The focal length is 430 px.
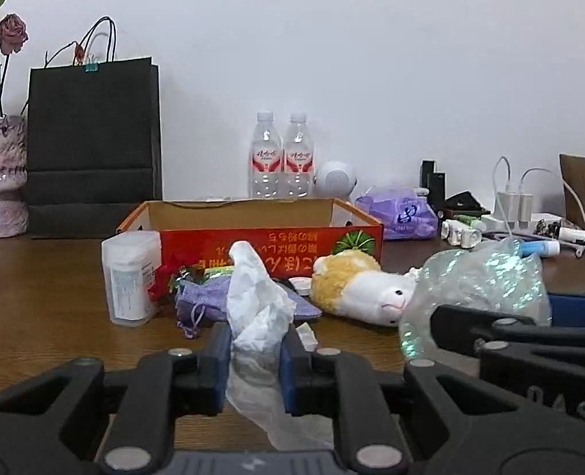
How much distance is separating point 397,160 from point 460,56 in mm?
303

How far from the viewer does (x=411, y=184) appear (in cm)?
93.8

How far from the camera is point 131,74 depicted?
0.681 meters

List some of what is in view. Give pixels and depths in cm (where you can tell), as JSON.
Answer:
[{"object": "black paper bag", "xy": [94, 147], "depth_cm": 69.5}, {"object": "white plastic jar", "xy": [131, 276], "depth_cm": 37.6}, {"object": "plush toy", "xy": [361, 291], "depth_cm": 39.9}, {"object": "crumpled white plastic bag", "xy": [257, 308], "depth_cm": 13.8}, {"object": "red open cardboard box", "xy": [257, 239]}]

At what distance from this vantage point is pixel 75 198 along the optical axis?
2.313 feet

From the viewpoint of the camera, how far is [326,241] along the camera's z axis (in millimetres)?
519

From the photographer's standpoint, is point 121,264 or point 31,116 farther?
point 31,116

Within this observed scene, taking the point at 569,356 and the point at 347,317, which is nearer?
the point at 569,356

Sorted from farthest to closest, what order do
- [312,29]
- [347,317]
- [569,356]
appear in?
[312,29] > [347,317] > [569,356]

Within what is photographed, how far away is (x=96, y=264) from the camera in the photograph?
571mm

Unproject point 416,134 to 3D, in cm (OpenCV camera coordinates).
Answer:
(28.0, -22.7, 91.3)

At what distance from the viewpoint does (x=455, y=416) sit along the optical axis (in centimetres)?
7.1

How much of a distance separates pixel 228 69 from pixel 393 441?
0.847 metres

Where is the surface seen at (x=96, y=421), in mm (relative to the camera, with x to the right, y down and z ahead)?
(-41, 40, 80)

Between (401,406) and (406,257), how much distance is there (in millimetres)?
573

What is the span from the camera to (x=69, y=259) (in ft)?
1.940

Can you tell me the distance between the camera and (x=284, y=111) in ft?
2.798

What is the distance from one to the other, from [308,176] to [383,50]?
0.332m
